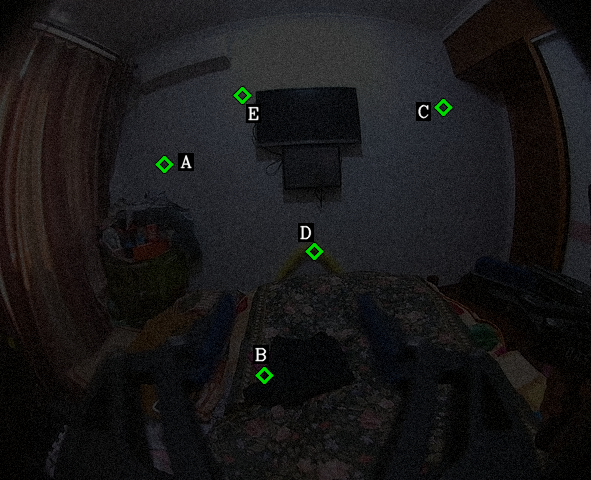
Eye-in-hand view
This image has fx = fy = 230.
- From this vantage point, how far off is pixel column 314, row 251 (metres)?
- Depth: 1.66 meters.
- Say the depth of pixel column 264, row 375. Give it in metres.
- 0.48 meters.
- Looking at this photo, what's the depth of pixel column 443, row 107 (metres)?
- Approximately 1.38 meters.
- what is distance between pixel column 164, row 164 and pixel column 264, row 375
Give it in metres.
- Estimated: 1.72 meters.
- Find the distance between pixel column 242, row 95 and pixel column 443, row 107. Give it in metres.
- My estimate is 1.65 meters.
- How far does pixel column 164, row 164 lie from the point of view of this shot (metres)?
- About 1.54 meters.
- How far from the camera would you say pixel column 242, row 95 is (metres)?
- Estimated at 1.43 meters.
